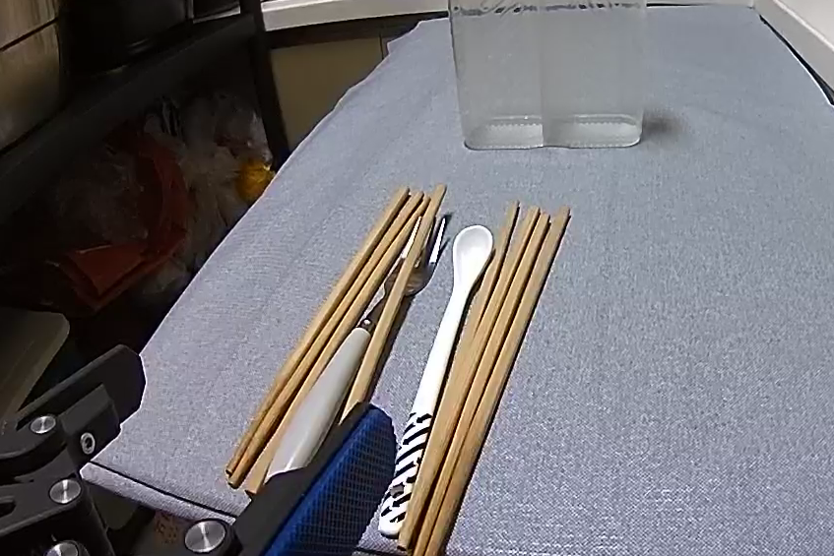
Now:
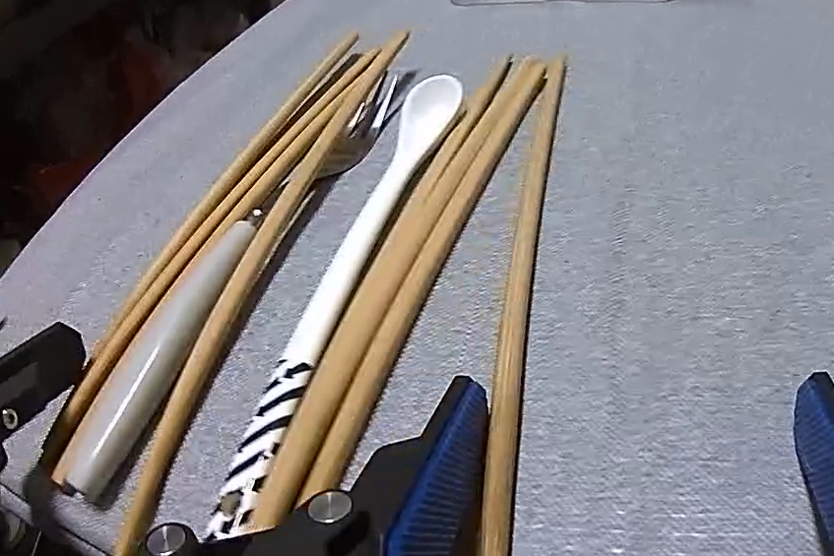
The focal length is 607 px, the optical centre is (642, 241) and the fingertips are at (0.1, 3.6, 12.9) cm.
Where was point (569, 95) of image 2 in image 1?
[564, 238]
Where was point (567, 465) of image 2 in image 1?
[577, 460]
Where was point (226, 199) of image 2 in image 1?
[337, 310]
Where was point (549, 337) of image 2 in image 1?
[563, 395]
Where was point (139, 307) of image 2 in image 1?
[291, 383]
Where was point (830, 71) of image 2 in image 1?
[747, 207]
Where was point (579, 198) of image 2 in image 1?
[574, 312]
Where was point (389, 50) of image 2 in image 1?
[435, 202]
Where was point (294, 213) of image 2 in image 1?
[394, 322]
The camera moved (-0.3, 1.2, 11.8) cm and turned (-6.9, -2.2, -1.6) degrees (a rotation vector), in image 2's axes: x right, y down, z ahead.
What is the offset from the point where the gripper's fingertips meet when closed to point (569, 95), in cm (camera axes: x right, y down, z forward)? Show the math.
Match in image 1: (564, 238)
Lens distortion: small
Without the rotation = (564, 238) rotated by (6.9, 2.2, 1.6) degrees = (588, 163)
Shift in y = 163 - 95 = 68 px
Pixels from centre = 163 - 241 = -78 px
Depth = (focal length * move down - pixels from centre * move ahead) / shift = (607 * 1.2 - (-78) * 11.8) / 68 = (728.4 - (-920.4)) / 68 = 1648.8 / 68 = 24.2 cm
Right of the camera ~ -3.0 cm
Down from the camera ~ -6.0 cm
From the fingertips = (right, down, depth) - fingertips = (-3.0, -6.0, 24.2) - (0.1, 3.6, 12.9) = (-3.1, -9.6, 11.3) cm
Between the fingers? no
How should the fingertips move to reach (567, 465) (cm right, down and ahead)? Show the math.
Match in image 1: (577, 460)
Lens distortion: too large to triangulate
Estimated depth ~ 11.7 cm
Right of the camera ~ -1.5 cm
Down from the camera ~ 4.6 cm
From the fingertips = (right, down, depth) - fingertips = (-1.5, 4.6, 11.7) - (0.1, 3.6, 12.9) = (-1.6, 1.0, -1.2) cm
Between the fingers? yes
